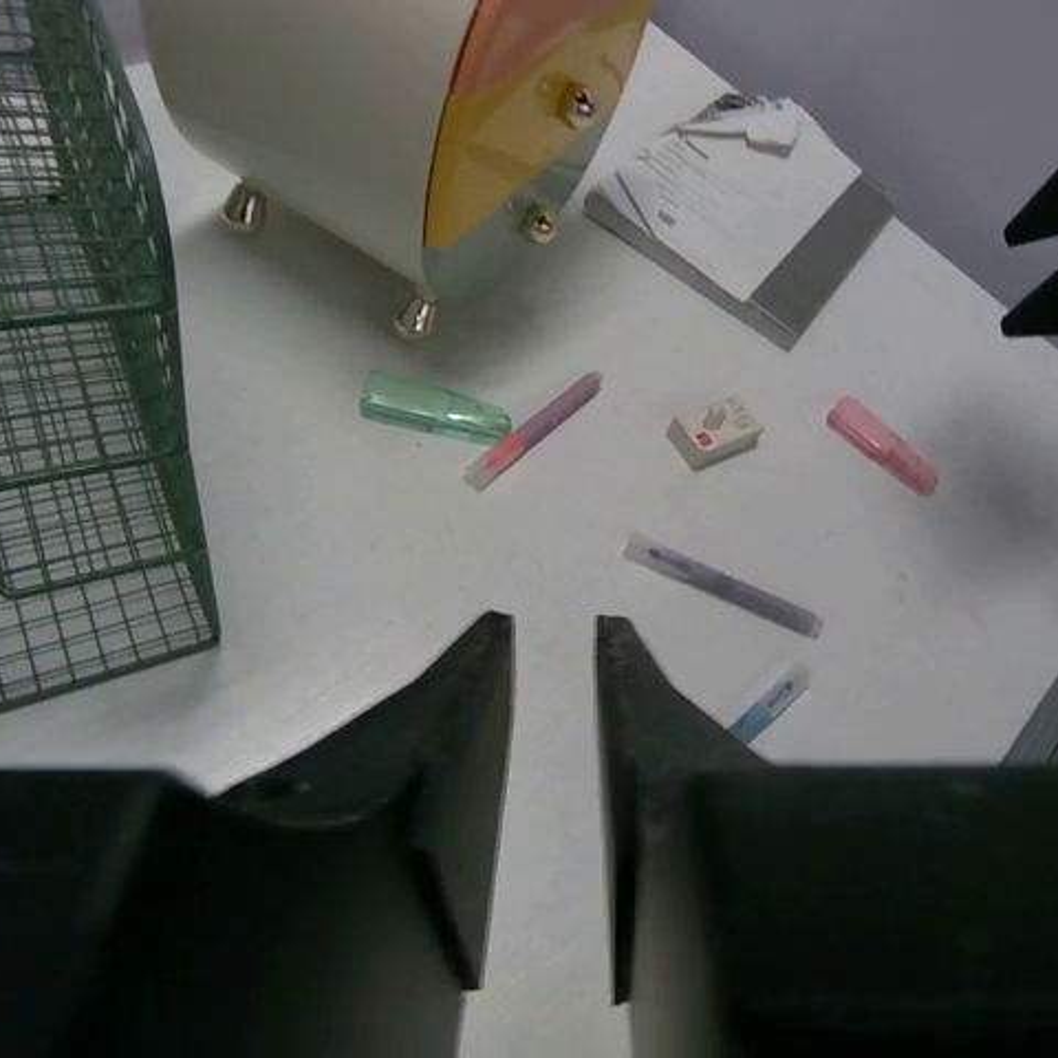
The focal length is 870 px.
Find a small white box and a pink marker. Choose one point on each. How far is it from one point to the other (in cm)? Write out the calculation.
Small white box: pixel (719, 430), depth ~ 53.2 cm
Pink marker: pixel (851, 419), depth ~ 58.4 cm
Gap in the image plane ~ 9.9 cm
Depth gap = 58.4 - 53.2 = 5.2 cm
Distance = sqrt(gap in the image plane**2 + depth gap**2) = sqrt(9.9**2 + 5.2**2) = 11.2 cm
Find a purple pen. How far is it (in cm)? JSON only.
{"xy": [538, 428], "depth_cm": 50.6}
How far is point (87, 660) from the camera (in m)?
0.369
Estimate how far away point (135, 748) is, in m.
0.357
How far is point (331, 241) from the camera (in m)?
0.543
